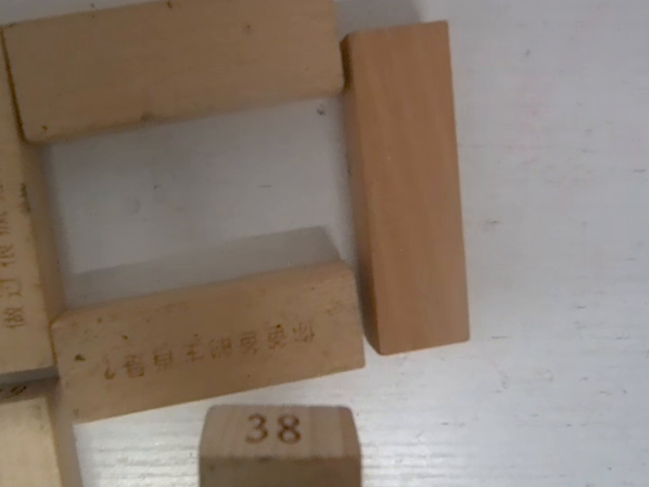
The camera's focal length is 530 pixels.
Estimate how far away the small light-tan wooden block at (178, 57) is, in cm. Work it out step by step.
True size: about 7.4 cm
Opposite edges: (14, 85), (336, 32)
Size in pixels = sqrt((336 - 14)^2 + (85 - 32)^2) = 326 px
Depth = focal length * true size / size in pixels = 530 * 7.4 / 326 = 12.0 cm
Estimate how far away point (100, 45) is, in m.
0.118
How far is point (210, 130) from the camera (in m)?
0.136
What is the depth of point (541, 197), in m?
0.145
